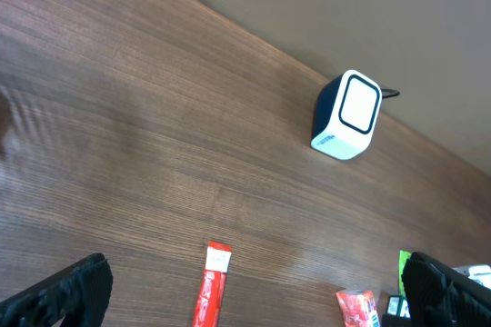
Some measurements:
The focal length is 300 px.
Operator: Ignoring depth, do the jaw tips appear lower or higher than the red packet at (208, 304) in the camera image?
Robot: higher
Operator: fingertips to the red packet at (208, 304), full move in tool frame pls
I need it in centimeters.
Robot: left 5.8, down 22.6, forward 16.5
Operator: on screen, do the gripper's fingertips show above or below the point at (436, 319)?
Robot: above
